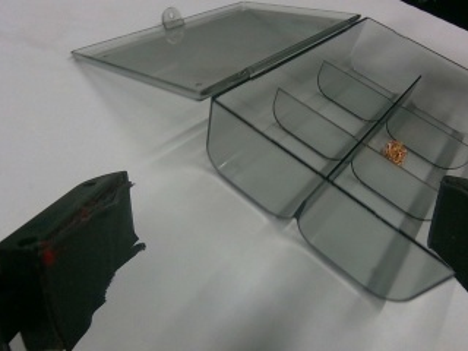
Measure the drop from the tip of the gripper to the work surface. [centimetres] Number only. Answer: 4.8
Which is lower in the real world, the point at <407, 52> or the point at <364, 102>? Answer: point at <364, 102>
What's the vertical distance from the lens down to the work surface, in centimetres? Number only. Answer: 13.6
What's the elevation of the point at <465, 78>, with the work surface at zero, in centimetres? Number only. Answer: 4.0
